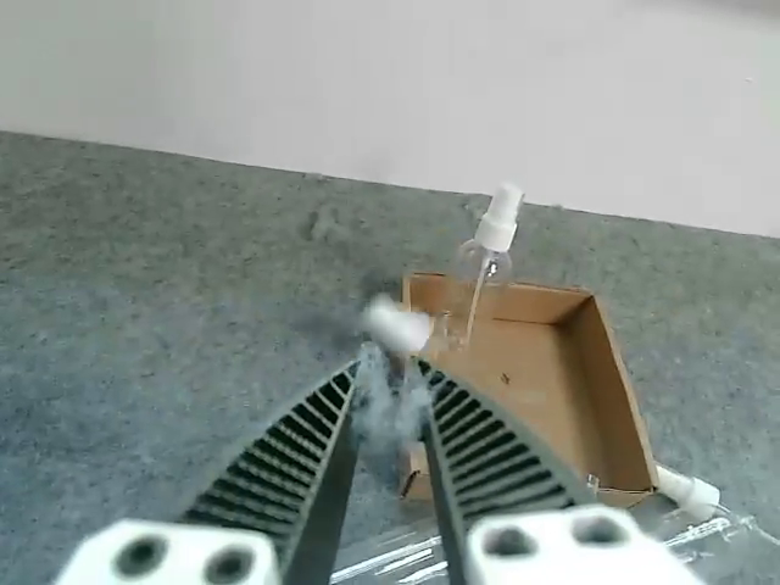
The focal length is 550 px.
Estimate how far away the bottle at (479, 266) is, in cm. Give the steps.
Real span ≈ 4.0 cm
Edges: (454, 259), (511, 275)
Span in pixels = √((511 − 454)² + (275 − 259)²) = 59 px
Distance = focal length × real span / span in pixels = 550 × 4.0 / 59 = 37.3 cm
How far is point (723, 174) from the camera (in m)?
0.532
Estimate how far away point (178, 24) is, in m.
0.435
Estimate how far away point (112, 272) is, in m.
0.416
